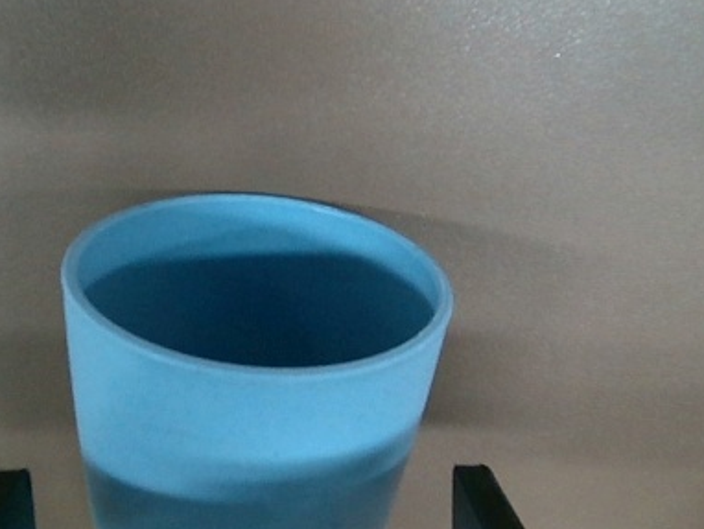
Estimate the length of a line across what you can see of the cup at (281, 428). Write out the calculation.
Real size ≈ 6.8 cm
Edges: (78, 428), (415, 428)
Size in pixels = 415 - 78 = 337 px
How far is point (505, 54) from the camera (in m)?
0.163
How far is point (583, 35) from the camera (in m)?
0.161
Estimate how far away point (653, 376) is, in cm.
18.6
